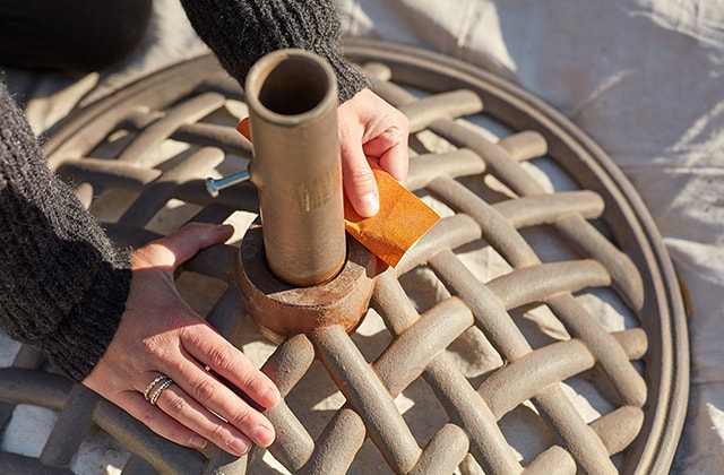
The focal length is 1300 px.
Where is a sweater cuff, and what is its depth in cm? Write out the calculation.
Position in the image: (91, 322)
Opposite edges: (62, 372), (129, 253)
Apparent size = √((129 - 62)² + (372 - 253)²) = 137 px
Physical size ≈ 8.2 cm
Distance = focal length · physical size / apparent size = 1300 · 8.2 / 137 = 77.8 cm
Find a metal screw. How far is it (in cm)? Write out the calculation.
Position in the image: (224, 182)
Opposite edges: (206, 189), (248, 173)
Apparent size = √((248 - 206)² + (189 - 173)²) = 45 px
Physical size ≈ 2.7 cm
Distance = focal length · physical size / apparent size = 1300 · 2.7 / 45 = 78.0 cm
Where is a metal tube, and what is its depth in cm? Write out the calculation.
Position in the image: (298, 164)
Opposite edges: (289, 49), (309, 284)
Apparent size = √((309 - 289)² + (284 - 49)²) = 236 px
Physical size ≈ 12.0 cm
Distance = focal length · physical size / apparent size = 1300 · 12.0 / 236 = 66.1 cm
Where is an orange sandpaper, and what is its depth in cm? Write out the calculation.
Position in the image: (388, 221)
Opposite edges: (239, 123), (420, 236)
Apparent size = √((420 - 239)² + (236 - 123)²) = 213 px
Physical size ≈ 12.8 cm
Distance = focal length · physical size / apparent size = 1300 · 12.8 / 213 = 78.1 cm
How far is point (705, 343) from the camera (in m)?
0.92
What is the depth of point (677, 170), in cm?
101.8
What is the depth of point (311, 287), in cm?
76.5
